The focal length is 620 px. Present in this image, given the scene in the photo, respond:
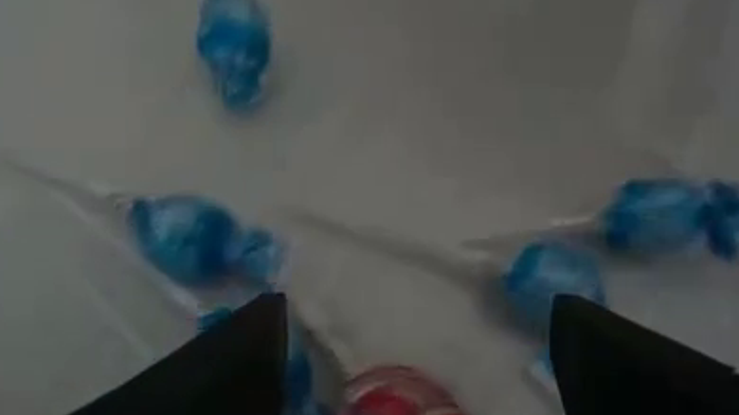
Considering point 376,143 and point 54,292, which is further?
point 376,143

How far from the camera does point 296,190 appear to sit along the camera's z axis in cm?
16.4

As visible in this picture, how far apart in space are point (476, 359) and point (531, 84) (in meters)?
0.09

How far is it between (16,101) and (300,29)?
82 millimetres

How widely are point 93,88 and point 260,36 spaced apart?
0.05 m

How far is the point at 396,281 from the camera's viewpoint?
0.511 ft

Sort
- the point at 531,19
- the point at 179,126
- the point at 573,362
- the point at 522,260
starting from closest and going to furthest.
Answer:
the point at 573,362, the point at 522,260, the point at 179,126, the point at 531,19

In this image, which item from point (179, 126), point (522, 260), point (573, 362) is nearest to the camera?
point (573, 362)

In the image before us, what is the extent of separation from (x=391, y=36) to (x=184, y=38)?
2.42 inches

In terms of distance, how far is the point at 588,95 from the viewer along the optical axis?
18.5 cm

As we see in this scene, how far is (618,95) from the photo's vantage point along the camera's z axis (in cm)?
18.5

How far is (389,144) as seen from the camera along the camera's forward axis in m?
0.17

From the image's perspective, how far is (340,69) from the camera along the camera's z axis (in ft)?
0.60

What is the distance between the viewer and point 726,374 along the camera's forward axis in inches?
2.96

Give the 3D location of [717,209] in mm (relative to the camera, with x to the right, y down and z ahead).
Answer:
(86, 0, 151)

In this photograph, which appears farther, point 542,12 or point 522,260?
point 542,12

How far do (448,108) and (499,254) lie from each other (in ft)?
0.15

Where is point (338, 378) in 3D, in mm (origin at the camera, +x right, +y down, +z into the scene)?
(-7, 39, 141)

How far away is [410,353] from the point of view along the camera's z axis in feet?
0.49

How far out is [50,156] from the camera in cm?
16.3

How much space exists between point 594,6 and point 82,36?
0.521ft

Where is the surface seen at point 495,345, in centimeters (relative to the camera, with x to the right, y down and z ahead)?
(3.1, 3.4, 15.1)
